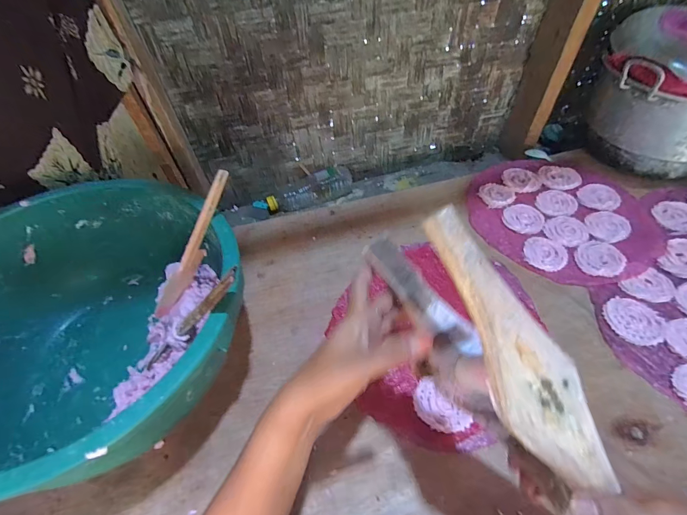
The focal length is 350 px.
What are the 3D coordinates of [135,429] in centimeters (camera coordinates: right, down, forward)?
(-20.1, 16.6, 33.6)

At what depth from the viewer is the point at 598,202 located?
0.724 metres

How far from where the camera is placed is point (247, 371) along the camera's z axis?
56.2 cm

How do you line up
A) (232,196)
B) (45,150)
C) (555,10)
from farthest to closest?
1. (232,196)
2. (555,10)
3. (45,150)

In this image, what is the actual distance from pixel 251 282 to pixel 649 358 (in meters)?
0.663

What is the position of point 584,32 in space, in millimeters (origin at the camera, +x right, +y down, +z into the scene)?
(487, -455, 705)

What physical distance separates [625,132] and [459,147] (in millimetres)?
370

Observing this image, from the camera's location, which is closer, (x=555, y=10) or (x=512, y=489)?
(x=512, y=489)

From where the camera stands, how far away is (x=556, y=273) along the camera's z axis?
634 millimetres

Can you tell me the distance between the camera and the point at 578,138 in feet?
3.313

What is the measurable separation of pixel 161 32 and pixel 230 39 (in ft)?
0.391

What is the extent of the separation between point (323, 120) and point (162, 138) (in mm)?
358

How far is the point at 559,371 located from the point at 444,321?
0.338 feet

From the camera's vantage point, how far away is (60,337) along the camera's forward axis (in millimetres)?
599

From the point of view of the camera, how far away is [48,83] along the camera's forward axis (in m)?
0.519

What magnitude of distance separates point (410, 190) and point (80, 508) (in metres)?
0.774

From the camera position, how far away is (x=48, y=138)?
57.1 cm

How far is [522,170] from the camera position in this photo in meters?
0.807

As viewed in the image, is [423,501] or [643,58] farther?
[643,58]

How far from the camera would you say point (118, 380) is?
1.805ft

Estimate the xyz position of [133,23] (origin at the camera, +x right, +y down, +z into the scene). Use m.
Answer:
(-0.362, -0.404, 0.601)

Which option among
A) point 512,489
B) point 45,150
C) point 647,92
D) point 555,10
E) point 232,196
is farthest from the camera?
point 232,196

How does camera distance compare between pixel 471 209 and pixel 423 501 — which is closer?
pixel 423 501
